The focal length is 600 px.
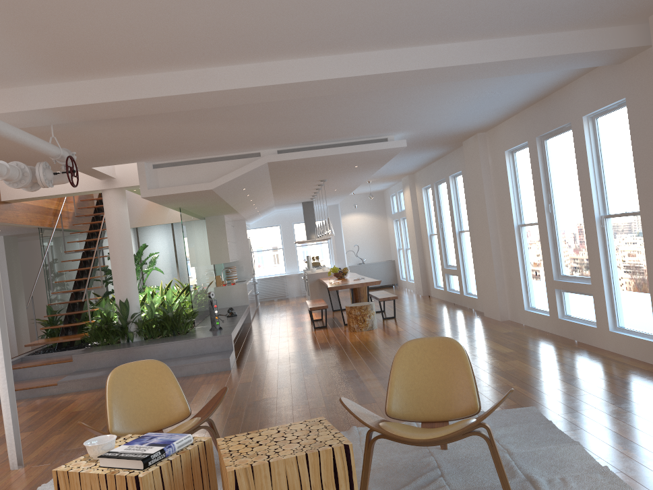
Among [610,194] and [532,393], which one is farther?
[610,194]

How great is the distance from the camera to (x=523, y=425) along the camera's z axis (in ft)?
13.3

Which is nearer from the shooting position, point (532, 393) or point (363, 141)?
point (532, 393)

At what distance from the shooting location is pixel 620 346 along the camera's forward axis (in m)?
5.72

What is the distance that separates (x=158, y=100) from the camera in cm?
447

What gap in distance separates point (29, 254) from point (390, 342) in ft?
28.7

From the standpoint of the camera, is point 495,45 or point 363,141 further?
point 363,141

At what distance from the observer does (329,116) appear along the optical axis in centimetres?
616

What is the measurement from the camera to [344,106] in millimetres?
5785

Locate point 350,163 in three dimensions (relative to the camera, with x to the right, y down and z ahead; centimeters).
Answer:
(35, -119, 869)

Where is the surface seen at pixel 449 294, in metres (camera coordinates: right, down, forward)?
(2.37, 0.97, 11.56)

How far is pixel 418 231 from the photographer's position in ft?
43.5

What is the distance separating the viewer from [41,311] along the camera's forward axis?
12.8 meters

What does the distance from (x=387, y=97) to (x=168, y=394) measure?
3.31m

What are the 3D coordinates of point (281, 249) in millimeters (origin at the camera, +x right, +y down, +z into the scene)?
(-1327, 119, 17575)

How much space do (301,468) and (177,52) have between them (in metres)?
2.82

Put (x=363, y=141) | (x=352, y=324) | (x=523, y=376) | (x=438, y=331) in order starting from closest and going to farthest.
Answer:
(x=523, y=376)
(x=363, y=141)
(x=438, y=331)
(x=352, y=324)

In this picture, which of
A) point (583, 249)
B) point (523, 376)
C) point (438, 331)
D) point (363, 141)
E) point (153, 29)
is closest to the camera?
point (153, 29)

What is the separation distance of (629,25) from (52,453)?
18.7 ft

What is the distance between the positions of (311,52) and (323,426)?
2.70 m

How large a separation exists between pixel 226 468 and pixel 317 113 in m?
4.14

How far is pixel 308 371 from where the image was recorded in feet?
22.2

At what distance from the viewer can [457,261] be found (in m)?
10.7
